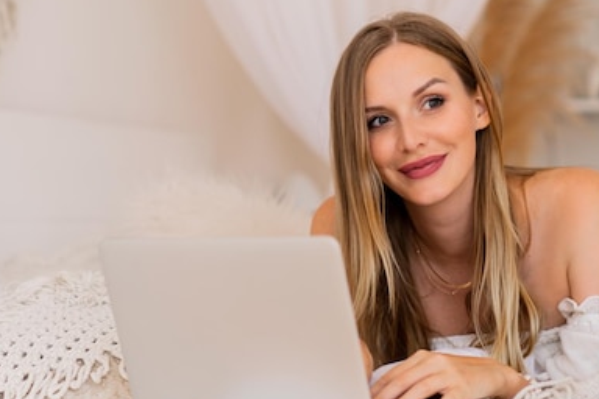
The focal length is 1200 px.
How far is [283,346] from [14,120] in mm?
1452

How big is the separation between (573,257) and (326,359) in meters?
0.76

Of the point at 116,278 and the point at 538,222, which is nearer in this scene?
the point at 116,278

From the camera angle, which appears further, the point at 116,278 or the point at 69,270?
the point at 69,270

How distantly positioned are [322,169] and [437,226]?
6.19 feet

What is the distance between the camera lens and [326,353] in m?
1.31

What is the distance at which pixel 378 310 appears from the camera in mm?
2028

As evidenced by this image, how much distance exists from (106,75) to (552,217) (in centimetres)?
158

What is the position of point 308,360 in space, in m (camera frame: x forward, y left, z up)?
(1.34, -0.01, -0.18)

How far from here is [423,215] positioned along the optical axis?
6.92 ft

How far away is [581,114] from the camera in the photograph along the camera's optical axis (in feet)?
14.5

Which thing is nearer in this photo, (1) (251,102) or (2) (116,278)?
(2) (116,278)

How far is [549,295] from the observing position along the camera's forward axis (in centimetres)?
202

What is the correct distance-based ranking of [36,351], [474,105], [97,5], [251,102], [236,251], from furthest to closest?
[251,102] → [97,5] → [474,105] → [36,351] → [236,251]

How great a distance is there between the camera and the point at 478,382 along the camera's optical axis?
1543 mm

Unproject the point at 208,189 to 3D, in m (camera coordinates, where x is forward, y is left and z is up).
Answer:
(2.45, 0.18, 0.02)

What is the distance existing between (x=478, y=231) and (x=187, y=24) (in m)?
1.90

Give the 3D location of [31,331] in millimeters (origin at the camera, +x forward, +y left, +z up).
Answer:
(1720, 376, -185)

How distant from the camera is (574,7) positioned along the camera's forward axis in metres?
4.23

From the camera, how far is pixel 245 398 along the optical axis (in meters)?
1.41

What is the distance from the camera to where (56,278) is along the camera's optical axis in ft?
6.20

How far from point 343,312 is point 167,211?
114 centimetres

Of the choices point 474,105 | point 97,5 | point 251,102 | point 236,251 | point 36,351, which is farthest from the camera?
point 251,102
